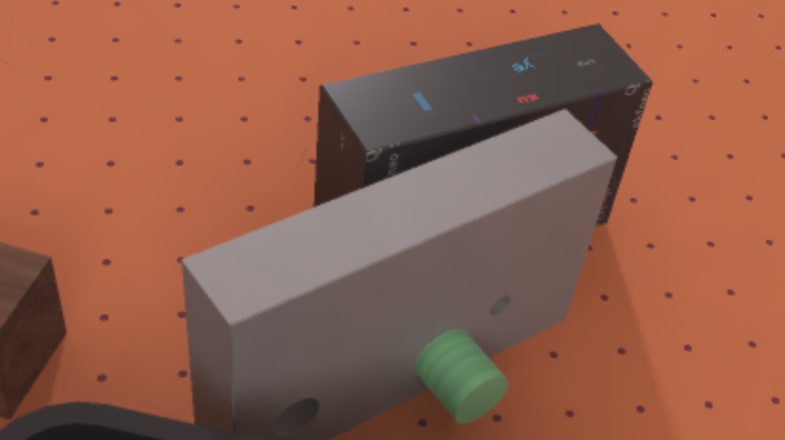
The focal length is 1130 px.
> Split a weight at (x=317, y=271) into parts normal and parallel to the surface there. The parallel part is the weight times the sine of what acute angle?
~0 deg
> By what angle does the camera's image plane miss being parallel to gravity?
~45 deg
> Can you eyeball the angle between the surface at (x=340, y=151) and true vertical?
~0 deg
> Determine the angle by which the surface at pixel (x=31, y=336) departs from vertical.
~0 deg
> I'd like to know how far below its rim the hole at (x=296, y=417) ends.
~0.7 cm
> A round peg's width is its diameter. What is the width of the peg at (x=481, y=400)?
~2.3 cm
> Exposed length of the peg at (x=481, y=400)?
~2.4 cm
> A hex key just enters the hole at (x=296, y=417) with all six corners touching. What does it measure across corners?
~1.8 cm
